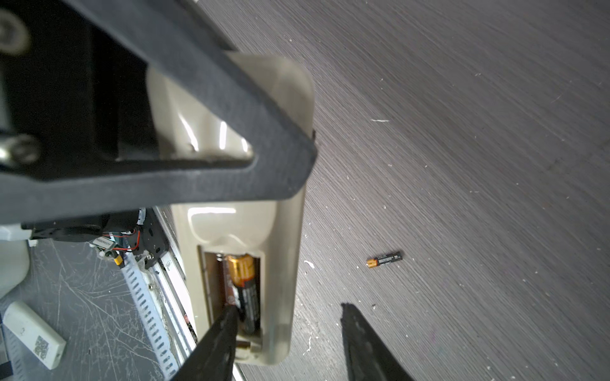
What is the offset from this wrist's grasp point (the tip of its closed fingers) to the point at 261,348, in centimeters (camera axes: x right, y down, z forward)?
(-1.2, 1.7, 0.5)

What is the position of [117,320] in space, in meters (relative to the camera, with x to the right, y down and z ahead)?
(-0.323, 0.224, 0.398)

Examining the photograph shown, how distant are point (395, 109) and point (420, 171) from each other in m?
0.087

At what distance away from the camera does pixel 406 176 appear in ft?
0.922

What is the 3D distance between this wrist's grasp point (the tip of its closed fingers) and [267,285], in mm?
22

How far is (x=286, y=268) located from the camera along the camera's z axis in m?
0.081

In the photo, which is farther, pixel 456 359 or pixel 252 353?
pixel 456 359

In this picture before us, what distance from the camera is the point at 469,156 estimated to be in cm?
26.2

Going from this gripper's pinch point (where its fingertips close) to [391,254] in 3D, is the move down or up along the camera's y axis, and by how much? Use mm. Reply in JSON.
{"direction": "down", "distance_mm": 23}

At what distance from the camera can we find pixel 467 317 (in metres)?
0.245

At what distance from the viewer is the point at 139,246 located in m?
0.392

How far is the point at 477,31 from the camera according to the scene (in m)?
0.275

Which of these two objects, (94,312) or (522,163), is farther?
(94,312)

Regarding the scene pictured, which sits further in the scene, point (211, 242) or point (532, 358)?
point (532, 358)

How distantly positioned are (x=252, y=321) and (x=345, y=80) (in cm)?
32.6

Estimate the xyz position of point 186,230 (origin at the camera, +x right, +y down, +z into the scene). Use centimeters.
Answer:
(-3.6, 1.2, 7.5)

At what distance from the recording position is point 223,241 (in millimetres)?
74

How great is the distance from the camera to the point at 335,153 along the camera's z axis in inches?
12.34

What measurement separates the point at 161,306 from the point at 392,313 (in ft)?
1.213

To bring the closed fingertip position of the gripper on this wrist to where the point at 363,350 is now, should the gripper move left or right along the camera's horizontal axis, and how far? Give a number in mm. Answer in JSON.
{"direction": "right", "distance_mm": 24}

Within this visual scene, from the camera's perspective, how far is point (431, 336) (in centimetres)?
25.4

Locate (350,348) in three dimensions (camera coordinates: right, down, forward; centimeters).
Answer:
(2.3, 5.6, 8.2)

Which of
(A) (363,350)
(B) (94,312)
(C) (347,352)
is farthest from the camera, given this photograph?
(B) (94,312)

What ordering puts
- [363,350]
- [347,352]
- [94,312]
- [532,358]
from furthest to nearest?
[94,312] > [532,358] > [347,352] > [363,350]

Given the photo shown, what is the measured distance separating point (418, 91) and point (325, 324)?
0.322m

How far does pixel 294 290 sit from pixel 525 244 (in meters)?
0.300

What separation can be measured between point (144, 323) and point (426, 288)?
45.6cm
